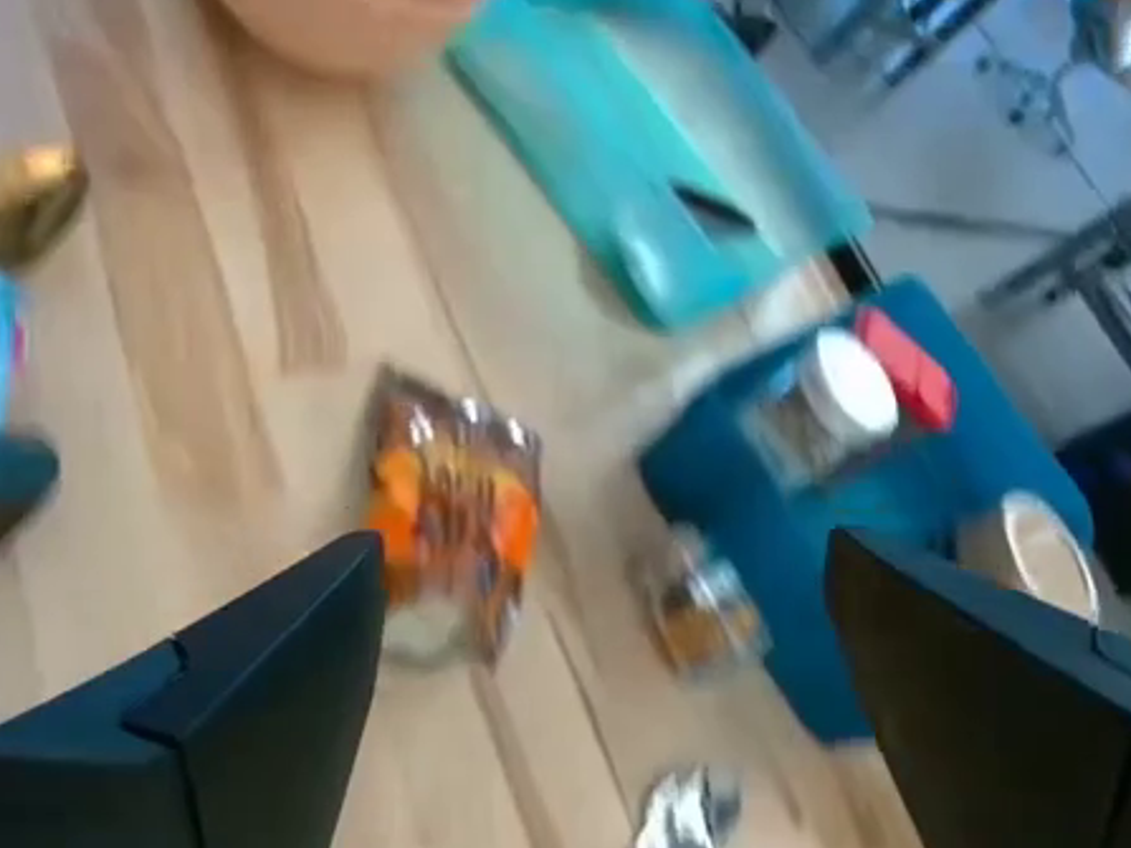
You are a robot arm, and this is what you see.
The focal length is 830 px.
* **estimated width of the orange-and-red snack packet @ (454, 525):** 7.1 cm.
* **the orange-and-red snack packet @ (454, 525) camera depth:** 30.4 cm.
